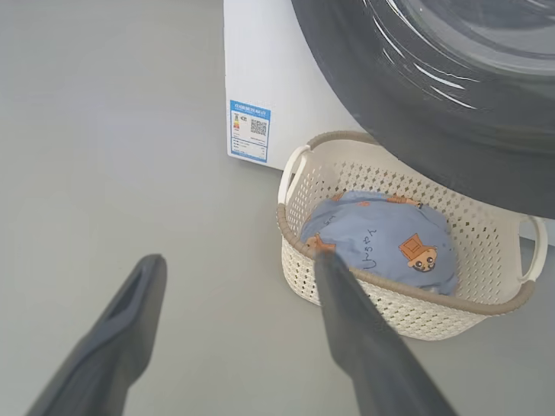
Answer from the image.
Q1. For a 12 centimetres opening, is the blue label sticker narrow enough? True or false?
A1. True

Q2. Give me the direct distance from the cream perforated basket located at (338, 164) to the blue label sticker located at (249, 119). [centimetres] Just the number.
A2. 14.7

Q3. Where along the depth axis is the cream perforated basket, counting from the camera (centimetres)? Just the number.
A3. 54.7

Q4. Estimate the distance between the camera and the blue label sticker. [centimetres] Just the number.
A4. 56.7

